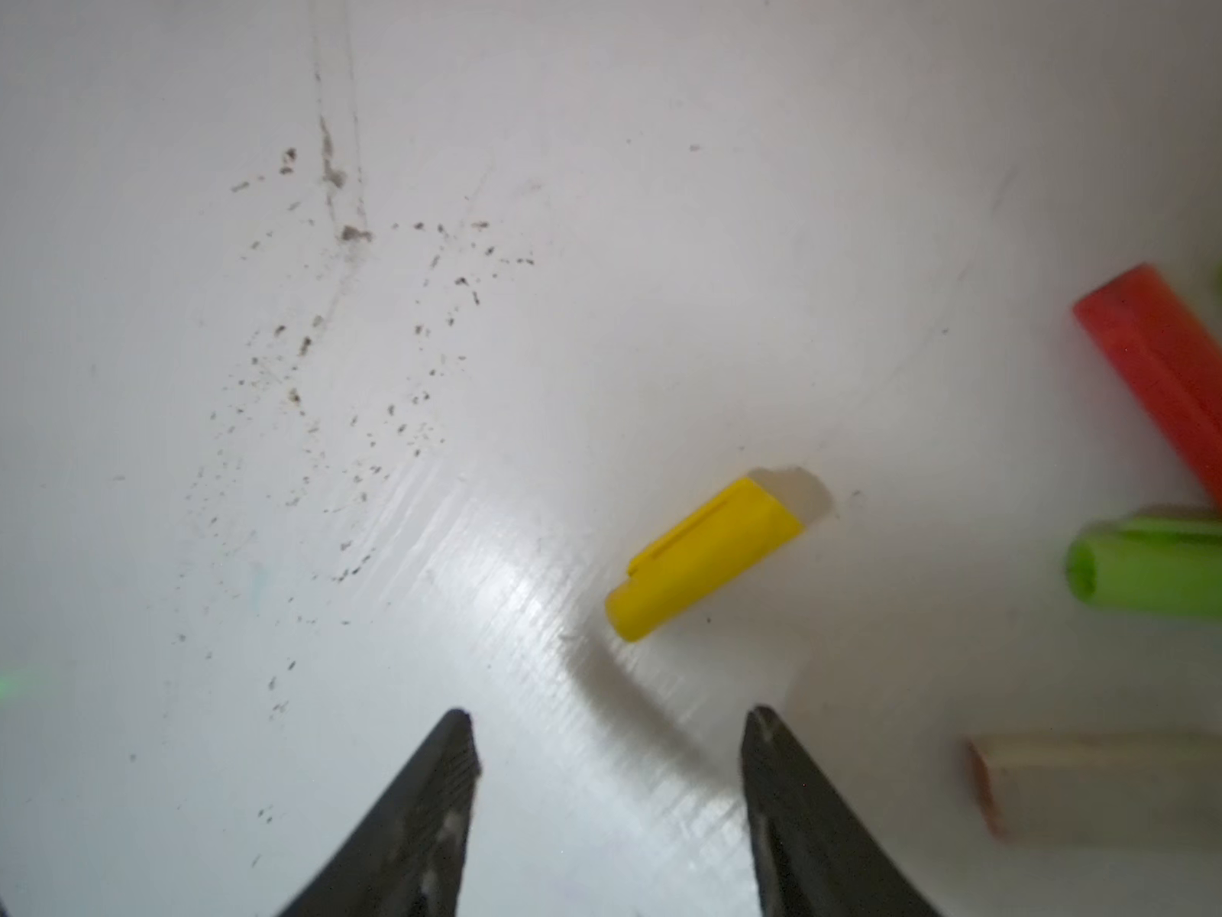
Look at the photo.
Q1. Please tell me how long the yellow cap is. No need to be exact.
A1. 4cm.

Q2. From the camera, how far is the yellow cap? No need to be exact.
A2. 10cm.

